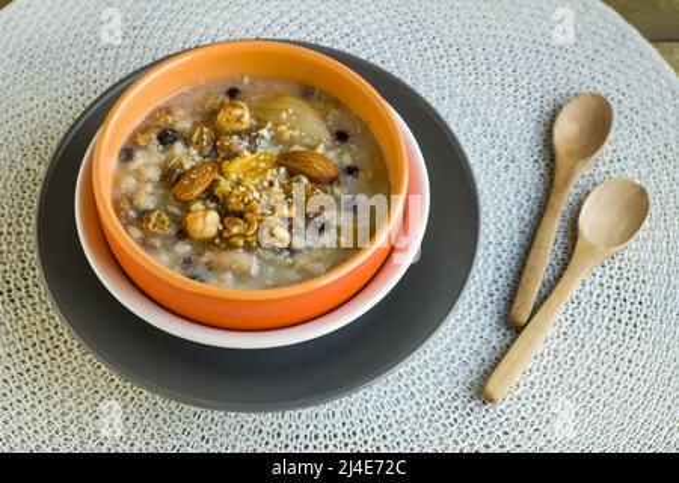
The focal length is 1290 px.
Can the hand, opened 17 centimeters, get around the ashure dessert? True or false?
true

Hey, how wide's the ceramic bowl near (x=272, y=335), in centimeters?
12 centimeters

open gripper how much for the almond near (x=310, y=166), in centimeters?
1 centimeter

I'm curious how wide the orange bowl near (x=228, y=298) is. (in centimeters)
12 centimeters

Would the dark gray plate make it through a 31 centimeters-wide passage? True or false?
true

